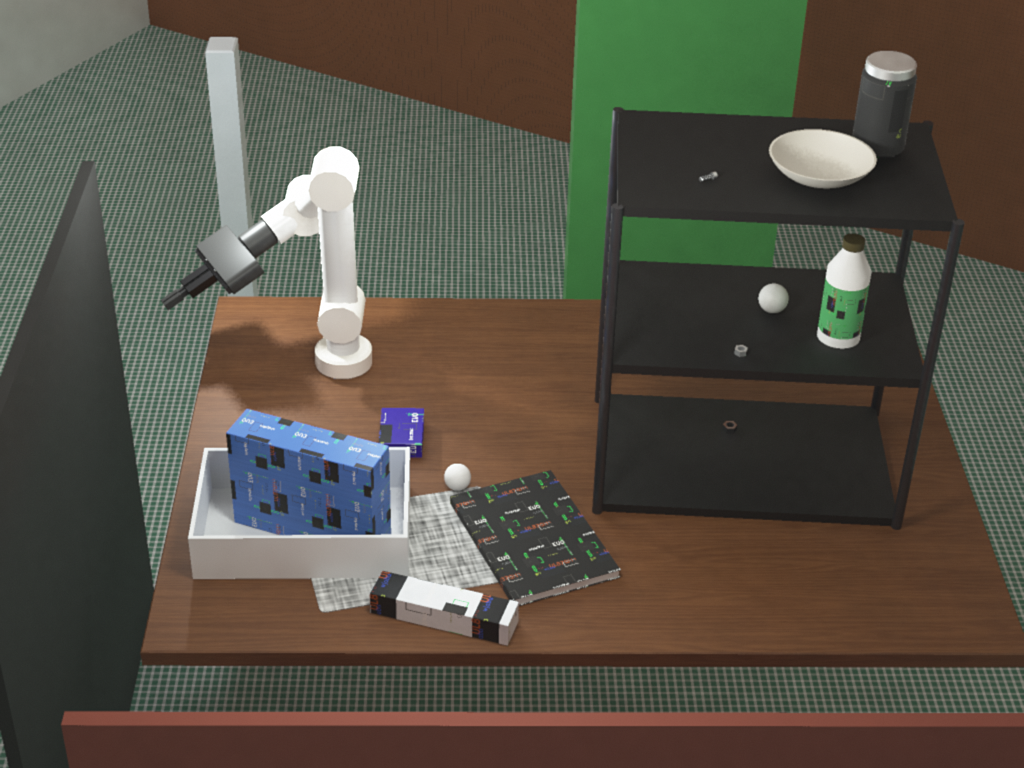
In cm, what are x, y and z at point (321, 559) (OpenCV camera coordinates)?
(-26.5, 24.4, 236.8)

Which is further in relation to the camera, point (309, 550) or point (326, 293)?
point (326, 293)

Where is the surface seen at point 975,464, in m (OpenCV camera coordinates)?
(1.030, 0.179, 3.788)

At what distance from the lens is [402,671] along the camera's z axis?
3.240 metres

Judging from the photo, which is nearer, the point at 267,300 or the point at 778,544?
the point at 778,544

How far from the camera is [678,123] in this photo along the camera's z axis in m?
2.405

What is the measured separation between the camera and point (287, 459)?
7.747 ft

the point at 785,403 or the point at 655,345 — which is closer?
the point at 655,345

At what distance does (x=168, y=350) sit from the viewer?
160.39 inches

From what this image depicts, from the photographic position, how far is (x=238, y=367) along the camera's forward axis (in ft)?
9.166

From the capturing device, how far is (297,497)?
2.396 metres

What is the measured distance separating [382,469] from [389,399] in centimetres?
38.6

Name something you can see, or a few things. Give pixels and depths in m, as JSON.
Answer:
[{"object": "bottle", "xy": [845, 295], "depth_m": 2.355}]

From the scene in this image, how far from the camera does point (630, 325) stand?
2.441 meters

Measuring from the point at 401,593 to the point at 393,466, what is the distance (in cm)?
26.8

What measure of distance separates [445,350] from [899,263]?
761 mm

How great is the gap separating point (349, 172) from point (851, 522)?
91.3cm

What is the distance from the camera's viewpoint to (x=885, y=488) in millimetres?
2554
